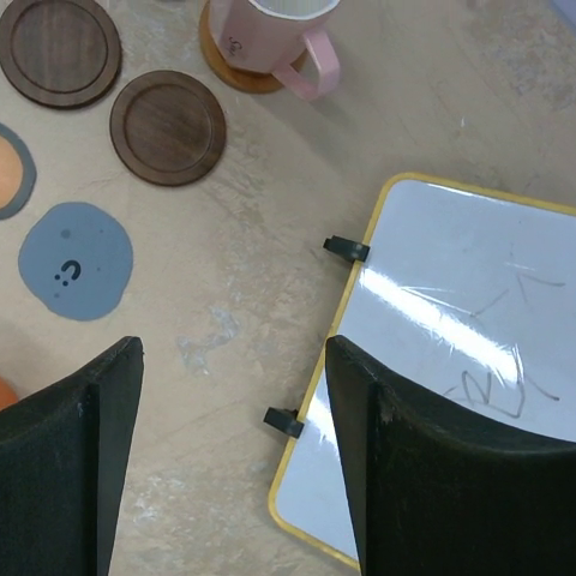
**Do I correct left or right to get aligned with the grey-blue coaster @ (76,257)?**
left

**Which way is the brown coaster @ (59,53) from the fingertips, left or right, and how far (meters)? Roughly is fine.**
left: 0.13 m

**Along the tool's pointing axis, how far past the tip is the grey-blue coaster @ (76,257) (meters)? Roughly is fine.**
approx. 0.17 m

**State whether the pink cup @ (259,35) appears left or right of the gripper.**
right

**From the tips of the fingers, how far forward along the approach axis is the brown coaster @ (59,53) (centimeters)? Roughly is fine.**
approx. 28 cm

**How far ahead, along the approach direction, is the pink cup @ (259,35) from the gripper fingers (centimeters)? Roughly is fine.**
approx. 23 cm

